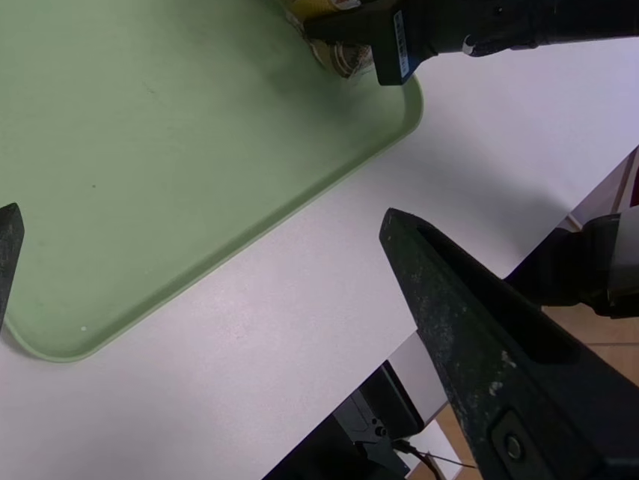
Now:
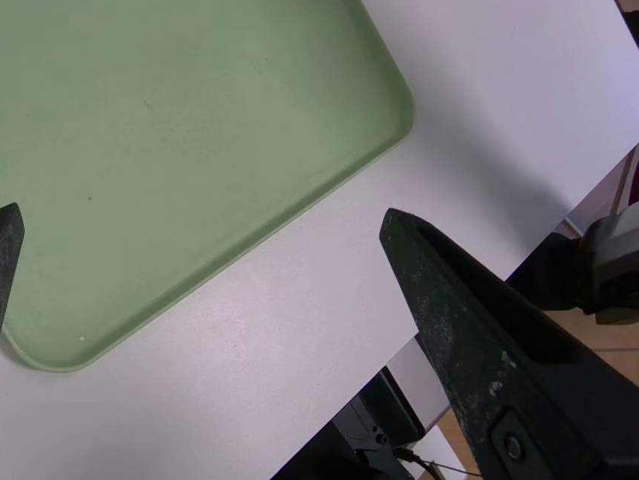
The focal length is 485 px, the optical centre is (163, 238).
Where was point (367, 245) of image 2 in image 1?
[367, 243]
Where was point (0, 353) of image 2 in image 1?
[1, 347]
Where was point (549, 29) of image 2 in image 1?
hidden
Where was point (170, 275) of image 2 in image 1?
[174, 266]
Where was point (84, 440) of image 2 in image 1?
[85, 431]
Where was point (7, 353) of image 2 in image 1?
[9, 342]
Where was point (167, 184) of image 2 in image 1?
[172, 174]
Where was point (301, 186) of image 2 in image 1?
[306, 177]
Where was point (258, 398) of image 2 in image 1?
[260, 390]
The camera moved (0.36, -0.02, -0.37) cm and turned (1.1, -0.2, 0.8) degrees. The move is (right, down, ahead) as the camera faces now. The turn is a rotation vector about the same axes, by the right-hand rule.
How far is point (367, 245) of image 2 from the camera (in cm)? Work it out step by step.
Match in image 1: (367, 243)
Lens distortion: small
Corrected for the turn = (367, 243) rotated by (-1.1, 0.2, -0.8) degrees = (369, 249)
Parallax in y = 249 - 245 = 4 px, too small to triangulate
Depth: about 39.0 cm
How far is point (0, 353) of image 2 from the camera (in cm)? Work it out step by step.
Match in image 1: (1, 347)
Lens distortion: small
Corrected for the turn = (1, 347) rotated by (-1.1, 0.2, -0.8) degrees = (4, 359)
Parallax in y = 359 - 353 = 6 px, too small to triangulate
Depth: about 28.4 cm
